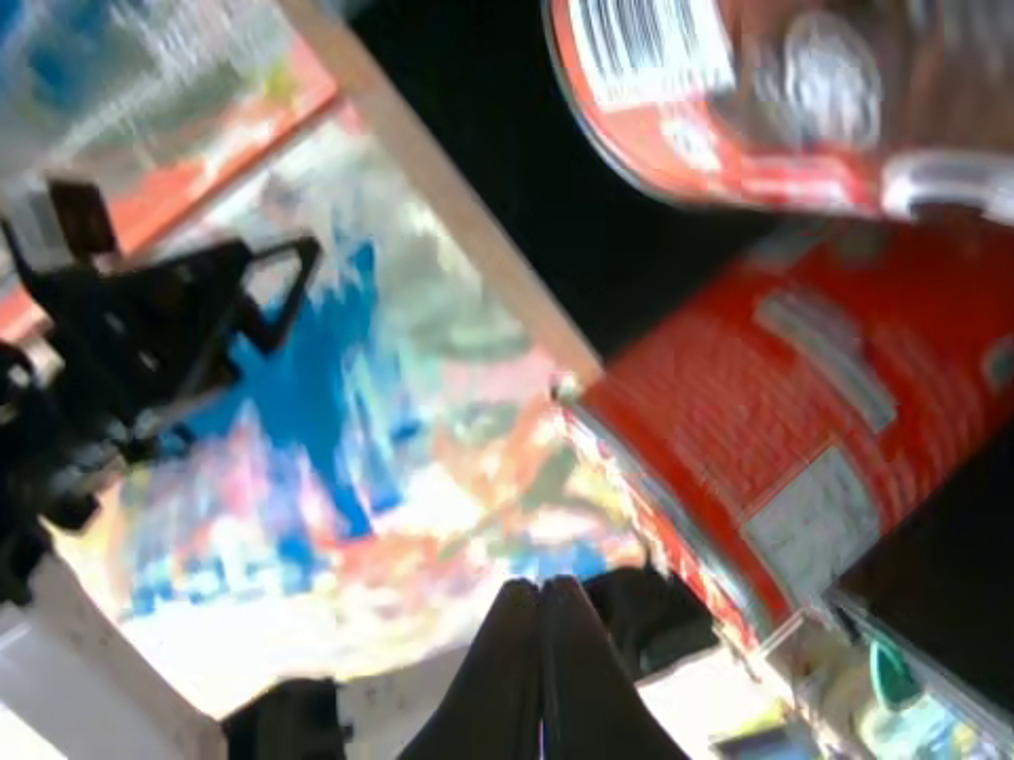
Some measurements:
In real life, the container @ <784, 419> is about 9 cm long.
